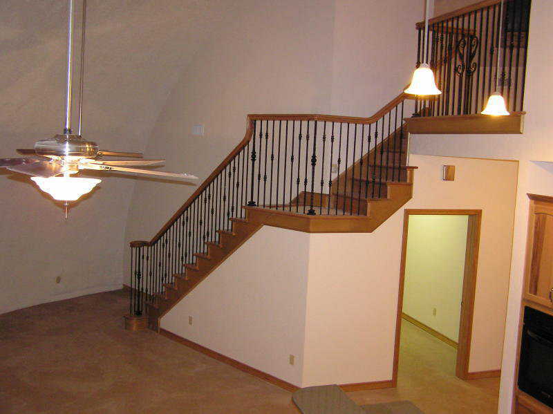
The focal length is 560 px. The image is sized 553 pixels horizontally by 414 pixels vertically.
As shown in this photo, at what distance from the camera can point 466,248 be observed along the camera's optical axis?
22.9ft

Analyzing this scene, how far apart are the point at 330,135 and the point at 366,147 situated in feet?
1.77

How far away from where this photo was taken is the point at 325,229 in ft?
19.7

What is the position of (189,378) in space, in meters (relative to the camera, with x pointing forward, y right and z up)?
(6.68, -1.04, -2.05)

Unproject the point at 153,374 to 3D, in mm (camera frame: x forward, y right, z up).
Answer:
(6762, -1492, -2023)

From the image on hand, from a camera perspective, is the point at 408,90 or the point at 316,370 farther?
the point at 316,370

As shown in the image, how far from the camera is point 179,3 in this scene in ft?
25.8

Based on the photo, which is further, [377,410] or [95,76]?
[95,76]

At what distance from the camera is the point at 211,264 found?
23.9 ft

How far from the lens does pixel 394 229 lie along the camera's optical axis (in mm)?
6391

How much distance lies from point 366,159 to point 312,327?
2.59 meters

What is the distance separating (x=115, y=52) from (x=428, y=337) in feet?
20.3

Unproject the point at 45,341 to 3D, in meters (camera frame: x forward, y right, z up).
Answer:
(7.77, -3.21, -1.86)

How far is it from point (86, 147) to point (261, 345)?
414cm

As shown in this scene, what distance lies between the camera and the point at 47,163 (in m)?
3.09

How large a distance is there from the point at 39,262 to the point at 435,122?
6.81 m

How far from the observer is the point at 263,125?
303 inches

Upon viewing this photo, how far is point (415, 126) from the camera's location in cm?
647

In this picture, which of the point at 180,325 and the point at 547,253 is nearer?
the point at 547,253

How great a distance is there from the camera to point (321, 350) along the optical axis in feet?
20.4

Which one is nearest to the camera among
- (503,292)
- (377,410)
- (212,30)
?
(377,410)

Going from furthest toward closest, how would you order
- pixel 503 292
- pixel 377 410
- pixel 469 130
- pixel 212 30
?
pixel 212 30 > pixel 503 292 > pixel 469 130 > pixel 377 410

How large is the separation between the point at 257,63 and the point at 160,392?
15.5 feet
